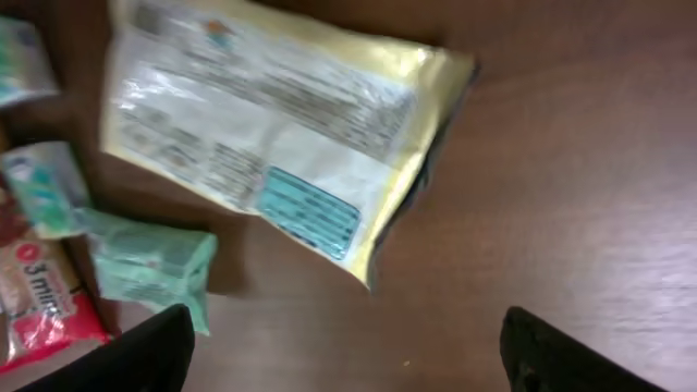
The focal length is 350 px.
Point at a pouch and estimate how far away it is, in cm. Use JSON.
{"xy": [278, 121], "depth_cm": 19.9}
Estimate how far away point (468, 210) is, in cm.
20.9
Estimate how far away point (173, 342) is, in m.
0.086
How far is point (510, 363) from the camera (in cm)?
9.0
